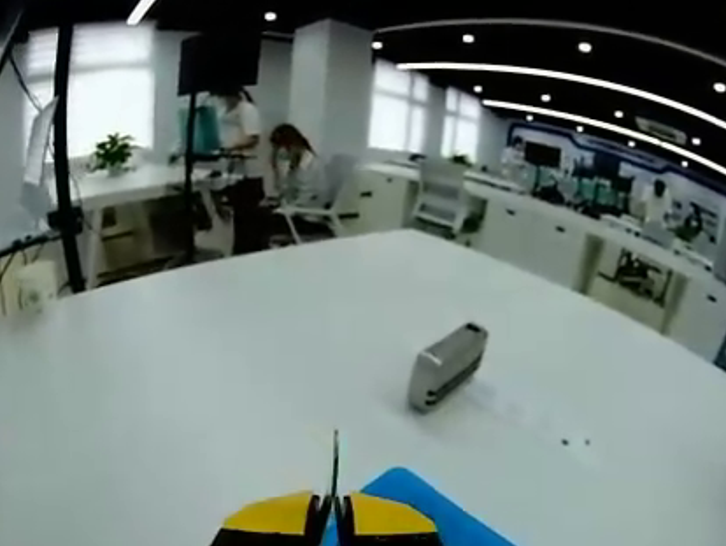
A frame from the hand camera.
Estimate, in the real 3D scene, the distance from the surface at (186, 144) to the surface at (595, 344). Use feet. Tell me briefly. About 5.7 feet, straight-line.
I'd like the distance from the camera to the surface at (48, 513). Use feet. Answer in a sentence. It's about 0.5 feet away.
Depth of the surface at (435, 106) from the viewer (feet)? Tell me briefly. Close to 19.5 feet.
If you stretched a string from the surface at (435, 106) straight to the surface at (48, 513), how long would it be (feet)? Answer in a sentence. It comes to 22.2 feet.
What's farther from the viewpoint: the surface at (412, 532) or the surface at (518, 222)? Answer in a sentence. The farther one is the surface at (518, 222).
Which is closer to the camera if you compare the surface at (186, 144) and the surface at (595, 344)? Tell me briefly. The surface at (595, 344), it seems.
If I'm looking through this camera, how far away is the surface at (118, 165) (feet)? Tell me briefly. Approximately 8.0 feet.
